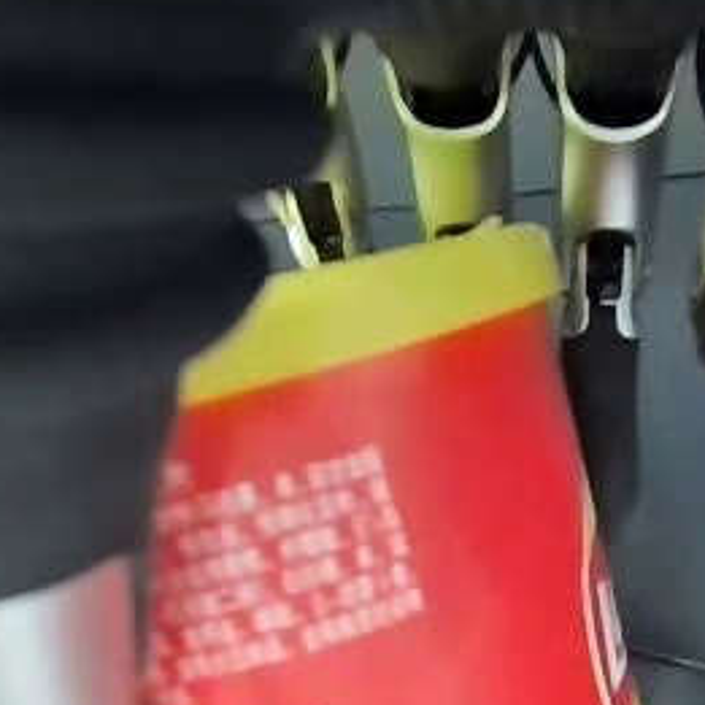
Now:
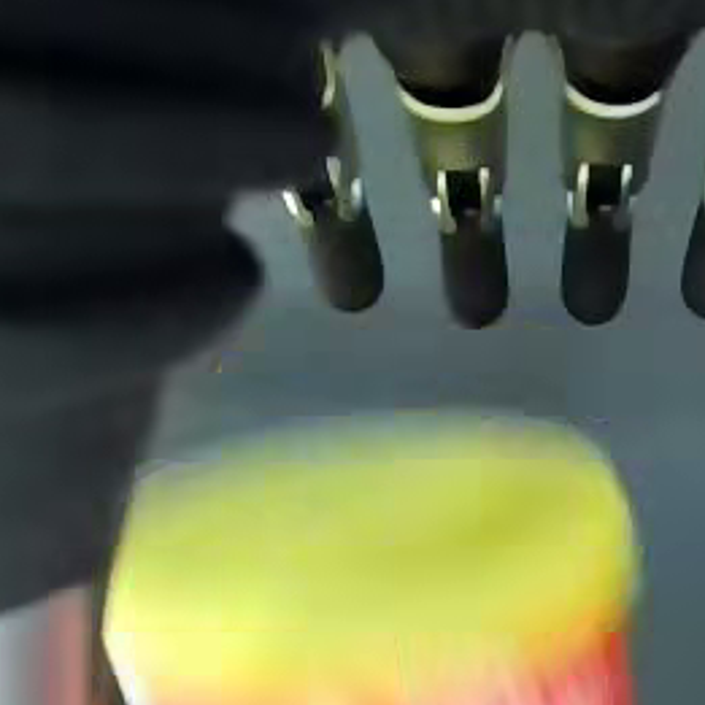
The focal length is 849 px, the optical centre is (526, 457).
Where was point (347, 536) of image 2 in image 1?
moved
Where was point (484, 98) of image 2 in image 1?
on the gripper
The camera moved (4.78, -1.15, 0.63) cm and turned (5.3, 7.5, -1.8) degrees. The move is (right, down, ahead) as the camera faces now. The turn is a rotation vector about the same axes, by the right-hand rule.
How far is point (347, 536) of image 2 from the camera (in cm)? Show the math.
Same point in image 1: it moved, so can't triangulate
Estimated depth ≈ 9.0 cm
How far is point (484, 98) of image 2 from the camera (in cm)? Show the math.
Same point in image 1: it moves with the camera, so can't triangulate
Estimated depth ≈ 12.5 cm
